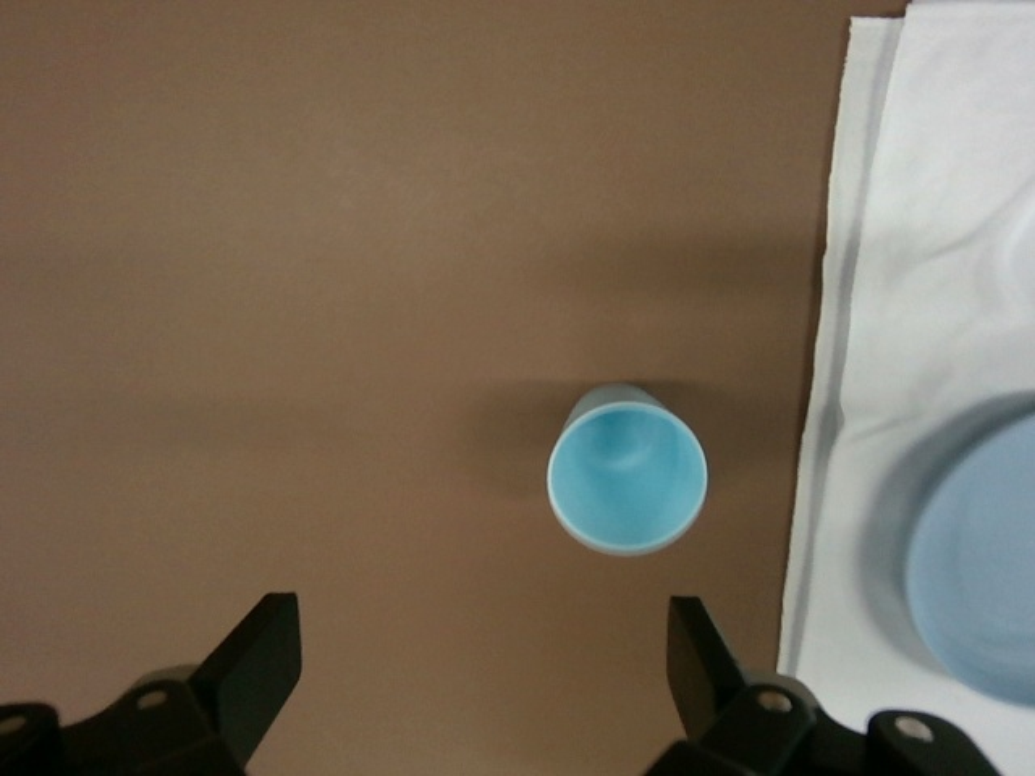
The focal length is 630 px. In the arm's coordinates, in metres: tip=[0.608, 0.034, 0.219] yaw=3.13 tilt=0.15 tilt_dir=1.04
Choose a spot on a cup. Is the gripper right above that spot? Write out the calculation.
Cup: pixel (626, 472)
Going straight down, the gripper lands at: (532, 418)
Gap right in the image ~ 0.056 m
Gap up in the image ~ -0.032 m
Image right, in the arm's axes = (cos(yaw), sin(yaw)) = (cos(3.13), sin(3.13)) = (-1.000, 0.012)
Image up, in the arm's axes = (-sin(yaw), cos(yaw)) = (-0.012, -1.000)
Move = gap right * image right + gap up * image up = 0.056 * (-1.000, 0.012) + (-0.032) * (-0.012, -1.000) = (-0.056, 0.033) m
Goal = tip + move = (0.608, 0.034) + (-0.056, 0.033) = (0.552, 0.067) m
Distance to move = sqrt((-0.056)**2 + 0.033**2) = 0.065 m
Lined up (within 0.02 m)? 0.065 >= 0.02, so no
